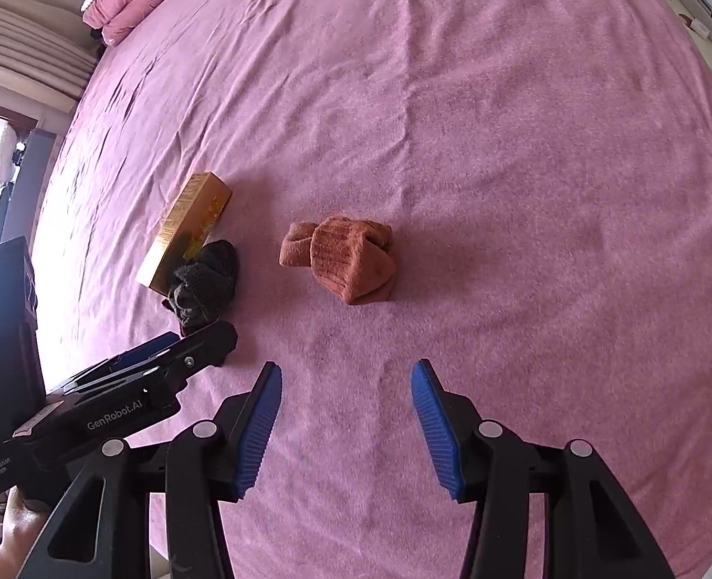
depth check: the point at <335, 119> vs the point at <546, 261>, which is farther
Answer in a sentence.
It would be the point at <335, 119>.
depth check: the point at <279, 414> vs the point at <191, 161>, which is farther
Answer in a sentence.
It would be the point at <191, 161>.
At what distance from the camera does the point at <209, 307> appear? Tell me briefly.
Roughly 9.9 inches.
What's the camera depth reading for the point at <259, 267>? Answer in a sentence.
The depth is 10.6 inches.
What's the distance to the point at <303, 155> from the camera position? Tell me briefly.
Looks like 10.4 inches.
